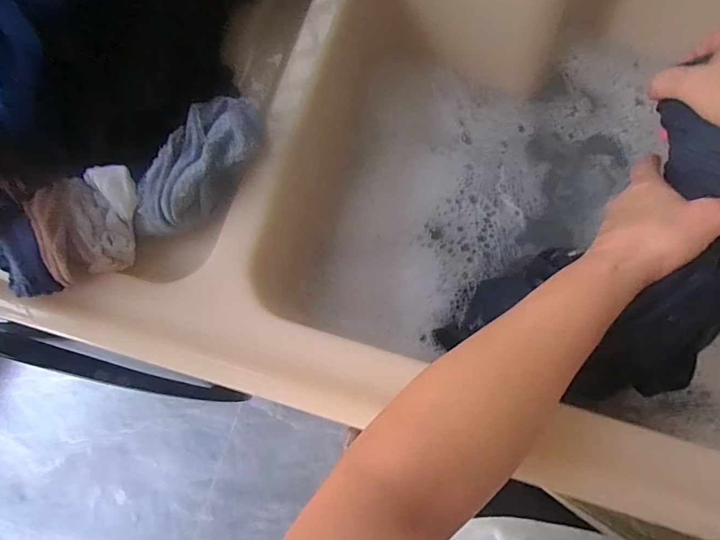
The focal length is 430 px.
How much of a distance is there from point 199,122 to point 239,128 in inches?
1.26

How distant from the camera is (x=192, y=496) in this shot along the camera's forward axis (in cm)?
111.2

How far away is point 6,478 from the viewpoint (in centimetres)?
109.0

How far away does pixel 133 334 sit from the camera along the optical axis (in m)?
0.30

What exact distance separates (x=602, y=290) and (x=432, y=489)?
15.5 cm

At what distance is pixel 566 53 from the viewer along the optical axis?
0.51m

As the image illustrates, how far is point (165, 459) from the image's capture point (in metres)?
1.14

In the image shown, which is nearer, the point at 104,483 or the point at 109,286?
the point at 109,286

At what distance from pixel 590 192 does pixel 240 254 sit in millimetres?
363

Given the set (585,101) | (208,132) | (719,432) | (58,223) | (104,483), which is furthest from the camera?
(104,483)

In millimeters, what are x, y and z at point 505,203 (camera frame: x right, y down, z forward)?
(153, -70, 451)

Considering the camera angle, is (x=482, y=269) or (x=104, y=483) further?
(x=104, y=483)

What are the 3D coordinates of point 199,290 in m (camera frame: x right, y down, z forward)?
(-0.118, 0.015, 0.316)

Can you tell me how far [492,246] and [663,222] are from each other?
17.9 centimetres

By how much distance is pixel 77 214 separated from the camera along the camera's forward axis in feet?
0.98

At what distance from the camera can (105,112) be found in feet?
1.06

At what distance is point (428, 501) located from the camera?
0.679ft

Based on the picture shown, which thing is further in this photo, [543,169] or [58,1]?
[543,169]

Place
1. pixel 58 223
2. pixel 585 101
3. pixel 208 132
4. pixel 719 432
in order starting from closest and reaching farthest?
pixel 58 223 < pixel 208 132 < pixel 719 432 < pixel 585 101

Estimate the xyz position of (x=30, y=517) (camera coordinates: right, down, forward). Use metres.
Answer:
(-0.837, 0.628, 1.091)

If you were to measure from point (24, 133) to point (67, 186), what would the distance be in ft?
0.13

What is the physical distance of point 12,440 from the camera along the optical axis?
112.9 centimetres

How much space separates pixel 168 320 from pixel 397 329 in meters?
0.21
